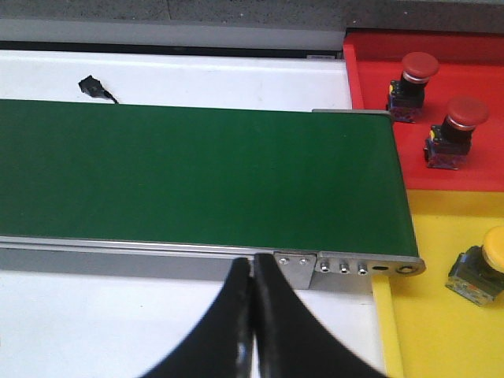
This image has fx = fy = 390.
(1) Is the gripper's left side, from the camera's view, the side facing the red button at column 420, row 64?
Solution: No
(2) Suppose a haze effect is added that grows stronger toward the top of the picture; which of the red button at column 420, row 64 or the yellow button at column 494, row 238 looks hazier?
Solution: The red button
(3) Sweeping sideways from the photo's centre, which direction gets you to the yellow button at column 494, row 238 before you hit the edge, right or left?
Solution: Right
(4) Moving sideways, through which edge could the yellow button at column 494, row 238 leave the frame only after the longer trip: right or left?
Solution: Left
